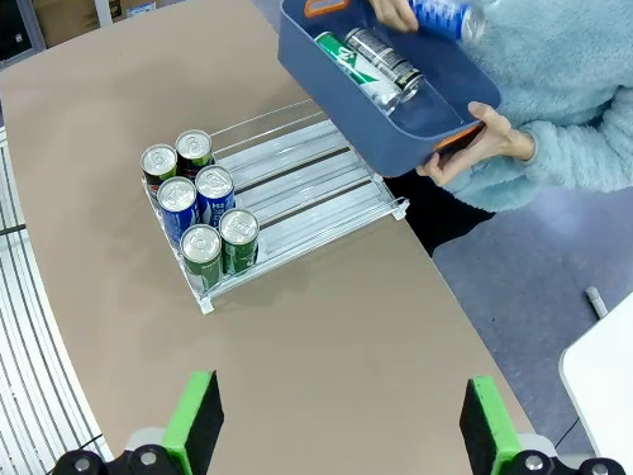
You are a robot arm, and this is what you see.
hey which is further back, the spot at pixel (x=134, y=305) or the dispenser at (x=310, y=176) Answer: The dispenser at (x=310, y=176).
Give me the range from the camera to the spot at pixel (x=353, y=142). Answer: 55.2 cm.
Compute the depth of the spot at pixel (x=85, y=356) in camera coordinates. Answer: 60.3 cm.
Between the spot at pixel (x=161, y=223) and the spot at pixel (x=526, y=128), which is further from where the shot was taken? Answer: The spot at pixel (x=161, y=223).
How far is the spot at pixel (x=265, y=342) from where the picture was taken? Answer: 65.7 cm.
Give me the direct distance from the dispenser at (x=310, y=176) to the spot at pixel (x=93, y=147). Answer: 39.6 cm.
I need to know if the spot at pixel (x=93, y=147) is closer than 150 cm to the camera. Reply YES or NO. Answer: YES.
